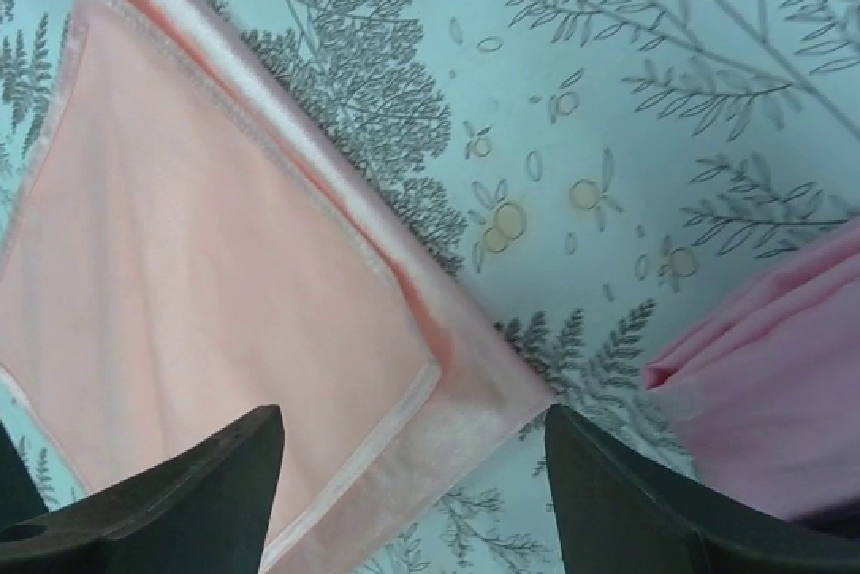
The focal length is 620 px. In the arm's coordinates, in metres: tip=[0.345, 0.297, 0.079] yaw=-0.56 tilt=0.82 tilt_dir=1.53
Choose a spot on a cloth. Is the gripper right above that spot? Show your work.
Cloth: at (200, 270)
Going straight down, the gripper lands at: (503, 368)
Offset right in the picture ~ -0.133 m
Offset up in the picture ~ 0.028 m
Picture right, in the arm's axes = (cos(yaw), sin(yaw)) = (cos(-0.56), sin(-0.56)) = (0.847, -0.531)
Picture up, in the arm's axes = (-sin(yaw), cos(yaw)) = (0.531, 0.847)
Move = offset right * picture right + offset up * picture up = -0.133 * (0.847, -0.531) + 0.028 * (0.531, 0.847) = (-0.098, 0.094) m
Target = tip + move = (0.345, 0.297) + (-0.098, 0.094) = (0.247, 0.391) m
Length of the move = sqrt((-0.098)**2 + 0.094**2) = 0.136 m
Lined up (within 0.02 m)? 0.136 >= 0.02, so no
